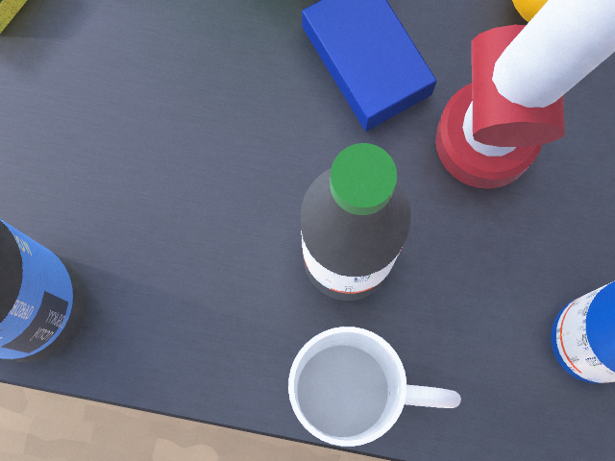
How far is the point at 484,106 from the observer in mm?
563

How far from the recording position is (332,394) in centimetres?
65.7

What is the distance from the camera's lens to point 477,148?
64.9 centimetres

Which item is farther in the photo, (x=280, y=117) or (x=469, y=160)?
(x=280, y=117)

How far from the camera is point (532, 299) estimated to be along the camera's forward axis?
671 mm

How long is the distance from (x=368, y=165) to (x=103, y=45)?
324 millimetres

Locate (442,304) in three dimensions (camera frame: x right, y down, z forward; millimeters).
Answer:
(91, 50, 671)

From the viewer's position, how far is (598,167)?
68.8 cm

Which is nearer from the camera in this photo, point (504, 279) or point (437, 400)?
point (437, 400)

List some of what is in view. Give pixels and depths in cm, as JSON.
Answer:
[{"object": "mug", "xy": [355, 387], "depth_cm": 65.7}, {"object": "bottle", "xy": [354, 223], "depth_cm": 48.4}]

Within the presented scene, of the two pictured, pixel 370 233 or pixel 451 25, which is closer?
pixel 370 233

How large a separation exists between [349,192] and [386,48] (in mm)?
249

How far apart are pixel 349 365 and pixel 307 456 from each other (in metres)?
0.657

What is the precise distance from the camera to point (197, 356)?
0.666 metres

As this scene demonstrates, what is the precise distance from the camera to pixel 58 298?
0.598 meters

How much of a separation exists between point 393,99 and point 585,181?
145mm

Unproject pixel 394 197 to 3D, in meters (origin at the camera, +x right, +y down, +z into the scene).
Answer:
(0.045, -0.017, 0.513)

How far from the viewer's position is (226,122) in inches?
27.39
